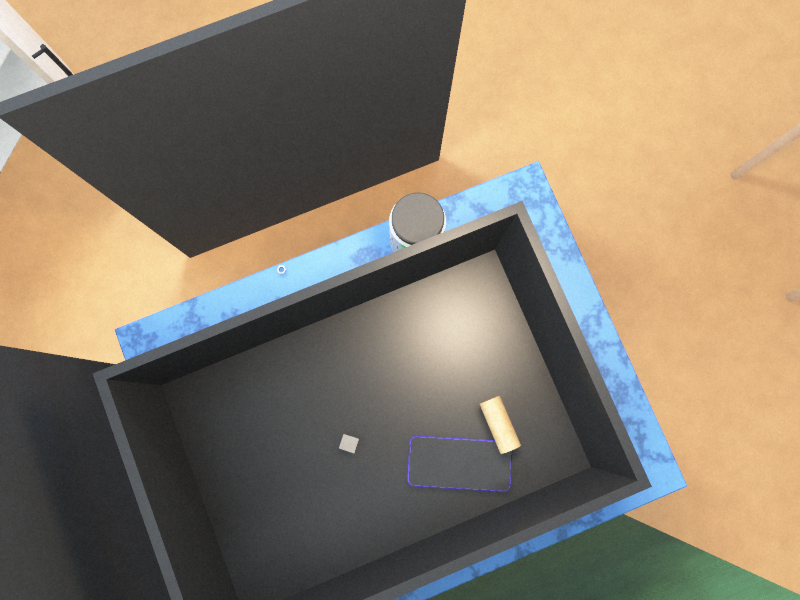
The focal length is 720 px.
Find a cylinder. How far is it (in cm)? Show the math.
Position in the image: (500, 424)
Opposite edges: (489, 399), (510, 449)
Size in the image = sqrt((510 - 489)**2 + (449 - 399)**2) = 54 px
True size ~ 8.0 cm
Depth = focal length * true size / size in the image = 720 * 8.0 / 54 = 106.7 cm
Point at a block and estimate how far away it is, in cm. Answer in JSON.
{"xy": [348, 443], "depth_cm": 110.4}
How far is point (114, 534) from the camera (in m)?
1.142
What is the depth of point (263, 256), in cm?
203.1
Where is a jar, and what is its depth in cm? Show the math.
Position in the image: (415, 220)
Opposite edges: (389, 227), (441, 206)
Size in the image = sqrt((441 - 389)**2 + (227 - 206)**2) = 56 px
True size ~ 8.1 cm
Depth = focal length * true size / size in the image = 720 * 8.1 / 56 = 104.1 cm
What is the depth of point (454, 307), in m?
1.150
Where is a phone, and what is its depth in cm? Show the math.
Position in the image: (458, 464)
Opposite edges: (408, 460), (511, 466)
Size in the image = sqrt((511 - 408)**2 + (466 - 460)**2) = 103 px
True size ~ 15.8 cm
Depth = focal length * true size / size in the image = 720 * 15.8 / 103 = 110.4 cm
